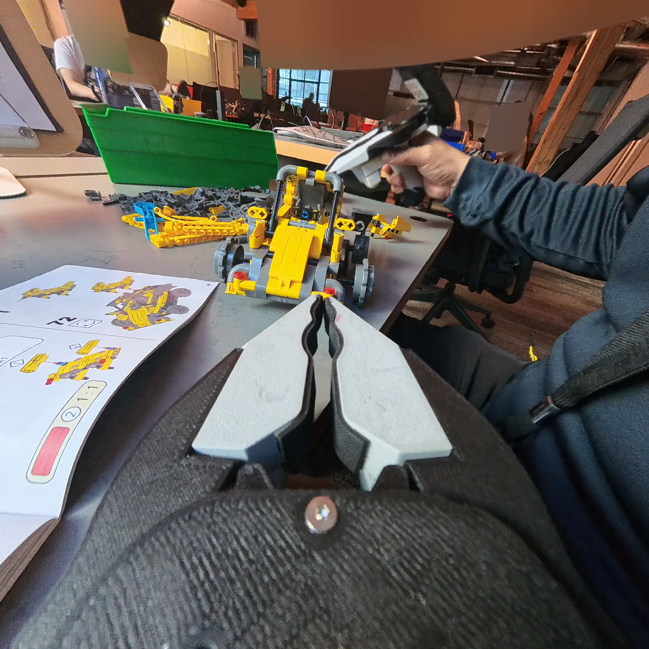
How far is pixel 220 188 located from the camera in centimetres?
51.8

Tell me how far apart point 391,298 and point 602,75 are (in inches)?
312.82

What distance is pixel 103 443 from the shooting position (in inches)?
4.61

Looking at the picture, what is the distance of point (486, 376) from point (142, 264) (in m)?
0.36

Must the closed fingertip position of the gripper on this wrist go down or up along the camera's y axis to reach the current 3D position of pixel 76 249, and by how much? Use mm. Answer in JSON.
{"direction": "up", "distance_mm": 55}

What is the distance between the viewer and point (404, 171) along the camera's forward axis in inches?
16.11

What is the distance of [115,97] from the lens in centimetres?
157.0

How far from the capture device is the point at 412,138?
382mm

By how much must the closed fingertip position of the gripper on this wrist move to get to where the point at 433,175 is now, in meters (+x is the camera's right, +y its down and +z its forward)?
(0.160, -0.203, 0.246)

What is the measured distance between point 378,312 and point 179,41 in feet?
24.34

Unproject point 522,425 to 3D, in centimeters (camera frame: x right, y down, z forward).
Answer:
(14.6, 7.5, 20.2)

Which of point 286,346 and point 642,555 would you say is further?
point 642,555

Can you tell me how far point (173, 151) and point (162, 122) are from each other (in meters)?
0.04

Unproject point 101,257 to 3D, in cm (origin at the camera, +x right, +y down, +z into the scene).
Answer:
(-20.3, -6.1, 24.8)

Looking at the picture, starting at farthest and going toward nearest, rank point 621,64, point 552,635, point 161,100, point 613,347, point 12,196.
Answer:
point 621,64, point 161,100, point 12,196, point 613,347, point 552,635

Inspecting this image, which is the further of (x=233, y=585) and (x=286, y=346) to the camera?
(x=286, y=346)

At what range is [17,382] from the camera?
113 millimetres

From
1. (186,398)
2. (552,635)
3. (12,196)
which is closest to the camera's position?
(552,635)

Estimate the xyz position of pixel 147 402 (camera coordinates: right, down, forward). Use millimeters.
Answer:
(-88, 39, 136)

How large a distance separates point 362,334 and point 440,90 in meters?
0.43

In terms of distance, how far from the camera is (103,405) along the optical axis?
0.363 ft

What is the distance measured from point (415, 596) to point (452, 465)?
27 mm

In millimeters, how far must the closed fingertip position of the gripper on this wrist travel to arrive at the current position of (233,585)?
124

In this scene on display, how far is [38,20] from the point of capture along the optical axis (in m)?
3.80

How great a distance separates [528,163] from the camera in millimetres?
3219

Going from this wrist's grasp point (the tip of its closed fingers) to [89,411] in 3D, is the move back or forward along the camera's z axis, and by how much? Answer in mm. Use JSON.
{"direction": "back", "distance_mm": 44}

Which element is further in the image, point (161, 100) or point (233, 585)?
point (161, 100)
